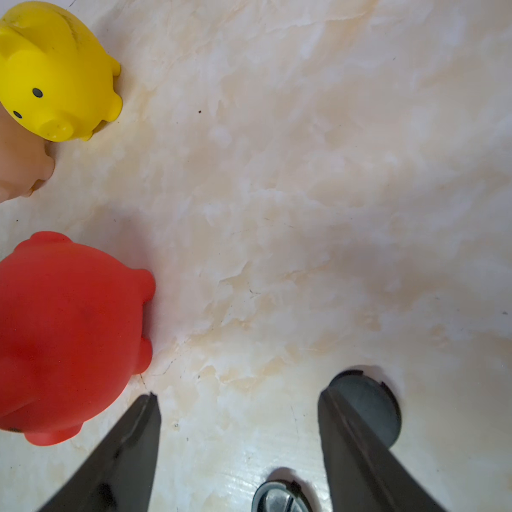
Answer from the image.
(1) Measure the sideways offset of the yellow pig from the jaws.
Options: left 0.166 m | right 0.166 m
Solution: left 0.166 m
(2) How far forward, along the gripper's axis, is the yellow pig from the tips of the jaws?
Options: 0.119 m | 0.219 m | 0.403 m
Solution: 0.219 m
